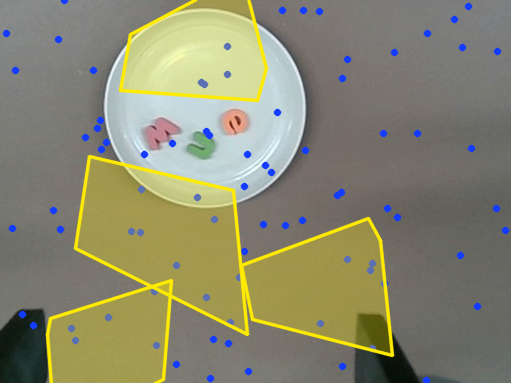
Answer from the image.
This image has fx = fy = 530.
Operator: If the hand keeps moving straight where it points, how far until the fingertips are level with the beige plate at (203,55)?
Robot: About 37.9 centimeters.
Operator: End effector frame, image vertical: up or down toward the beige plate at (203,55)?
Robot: Up.
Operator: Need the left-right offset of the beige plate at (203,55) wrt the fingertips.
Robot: Left: 2.3 centimeters.
